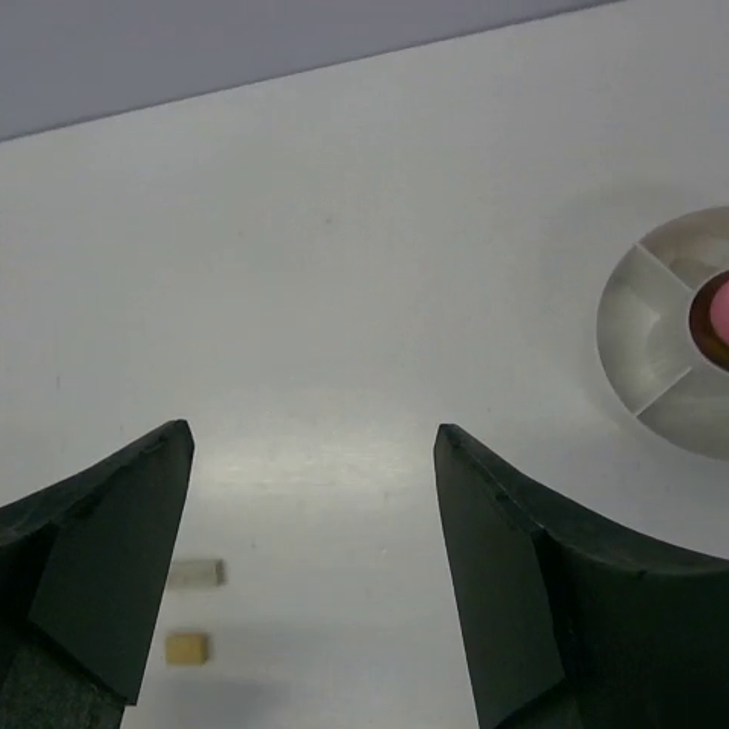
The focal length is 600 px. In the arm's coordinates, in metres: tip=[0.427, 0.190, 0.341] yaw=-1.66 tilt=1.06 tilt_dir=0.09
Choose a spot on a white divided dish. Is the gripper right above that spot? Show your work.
White divided dish: pixel (717, 413)
Where the gripper would land: (457, 450)
Error right in the picture: about 0.155 m
Error up in the picture: about 0.019 m
Picture right, in the arm's axes = (cos(yaw), sin(yaw)) = (cos(-1.66), sin(-1.66)) = (-0.089, -0.996)
Picture up, in the arm's axes = (-sin(yaw), cos(yaw)) = (0.996, -0.089)
Move = error right * picture right + error up * picture up = 0.155 * (-0.089, -0.996) + 0.019 * (0.996, -0.089) = (0.005, -0.156) m
New position = tip + move = (0.427, 0.190) + (0.005, -0.156) = (0.432, 0.034) m
Distance to move = sqrt(0.005^2 + (-0.156)^2) = 0.156 m
Lined up (within 0.02 m)? 0.156 >= 0.02, so no
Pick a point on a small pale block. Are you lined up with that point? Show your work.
Small pale block: pixel (187, 649)
Where the gripper would land: (457, 450)
Error right in the picture: about -0.218 m
Error up in the picture: about -0.161 m
Picture right, in the arm's axes = (cos(yaw), sin(yaw)) = (cos(-1.66), sin(-1.66)) = (-0.089, -0.996)
Picture up, in the arm's axes = (-sin(yaw), cos(yaw)) = (0.996, -0.089)
Move = error right * picture right + error up * picture up = -0.218 * (-0.089, -0.996) + (-0.161) * (0.996, -0.089) = (-0.141, 0.231) m
New position = tip + move = (0.427, 0.190) + (-0.141, 0.231) = (0.286, 0.421) m
Distance to move = sqrt((-0.141)^2 + 0.231^2) = 0.271 m
Lined up (within 0.02 m)? 0.271 >= 0.02, so no
